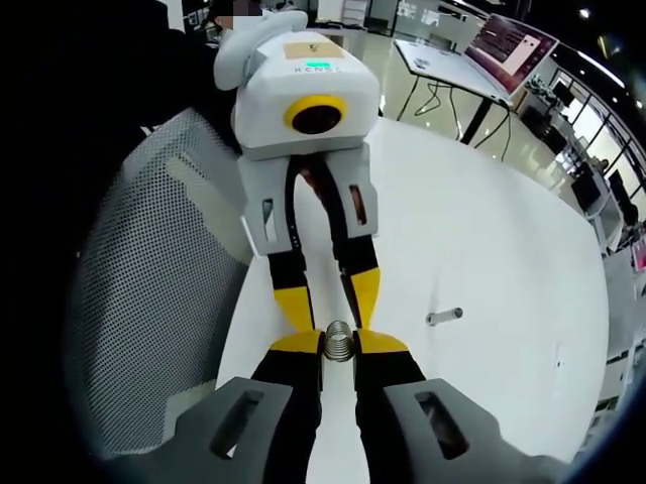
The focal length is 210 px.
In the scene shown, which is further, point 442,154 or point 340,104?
point 442,154

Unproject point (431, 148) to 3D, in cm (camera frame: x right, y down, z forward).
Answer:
(20.3, -18.3, 37.4)

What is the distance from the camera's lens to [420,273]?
25.2 centimetres

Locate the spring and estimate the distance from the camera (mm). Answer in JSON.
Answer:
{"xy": [338, 342], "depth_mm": 101}

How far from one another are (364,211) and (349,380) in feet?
0.580

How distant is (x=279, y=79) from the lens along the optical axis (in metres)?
0.063

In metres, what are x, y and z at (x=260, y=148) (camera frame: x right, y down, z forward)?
(-0.037, -0.047, 0.101)

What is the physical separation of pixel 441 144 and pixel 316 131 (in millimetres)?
411

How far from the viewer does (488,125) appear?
6.360ft

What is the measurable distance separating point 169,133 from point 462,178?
45.1 cm

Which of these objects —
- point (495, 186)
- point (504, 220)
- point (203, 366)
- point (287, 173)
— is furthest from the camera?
point (495, 186)

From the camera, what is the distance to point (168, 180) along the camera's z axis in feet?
0.512

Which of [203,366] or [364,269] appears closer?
[364,269]

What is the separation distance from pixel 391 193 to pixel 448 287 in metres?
0.160

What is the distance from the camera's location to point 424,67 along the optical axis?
11.92 inches

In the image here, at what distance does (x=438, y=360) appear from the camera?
0.663 ft

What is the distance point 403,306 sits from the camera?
233mm

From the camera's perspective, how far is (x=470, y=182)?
0.342 m
